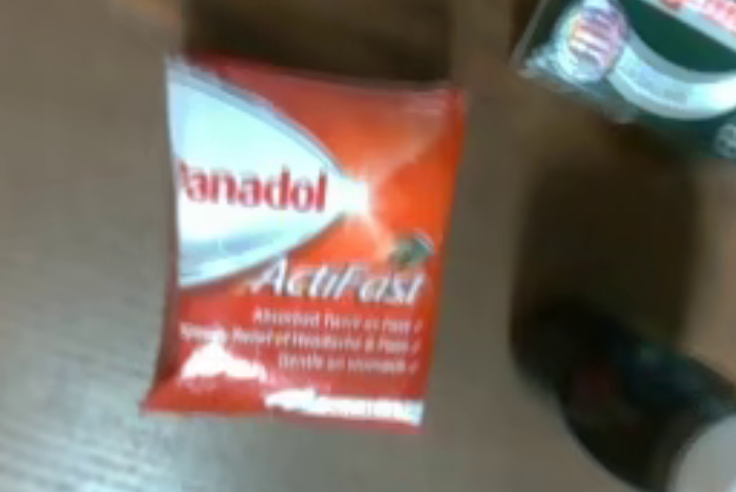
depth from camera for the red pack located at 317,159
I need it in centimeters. It's roughly 21.2 cm from the lens.
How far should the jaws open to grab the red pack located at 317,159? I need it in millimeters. Close to 62 mm.
